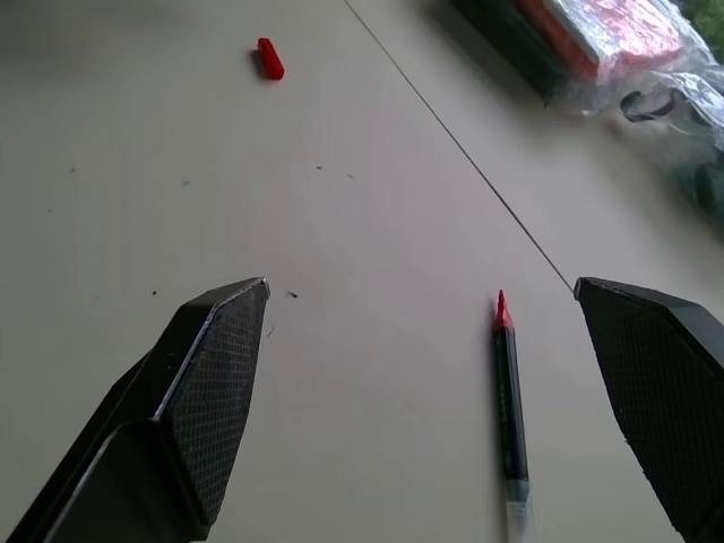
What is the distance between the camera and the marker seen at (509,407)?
23.7 centimeters
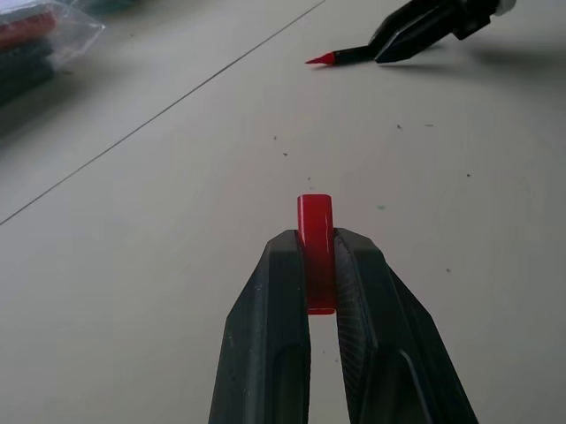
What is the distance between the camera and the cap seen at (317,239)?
9.4 centimeters
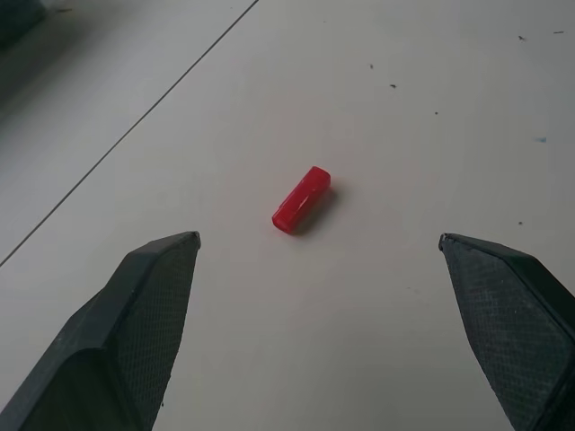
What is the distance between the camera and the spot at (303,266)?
14.0 centimeters
